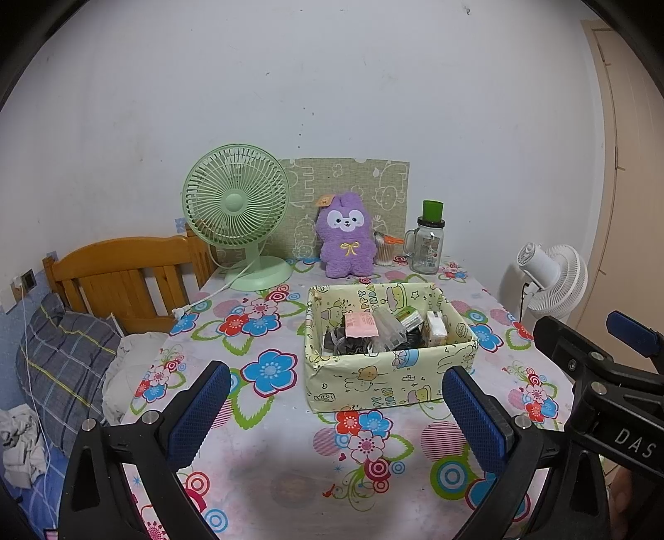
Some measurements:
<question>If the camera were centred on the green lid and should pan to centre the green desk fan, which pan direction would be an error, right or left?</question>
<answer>right</answer>
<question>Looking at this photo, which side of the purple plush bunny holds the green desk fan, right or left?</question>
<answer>left</answer>
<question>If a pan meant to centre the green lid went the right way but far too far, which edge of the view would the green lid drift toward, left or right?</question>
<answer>left</answer>
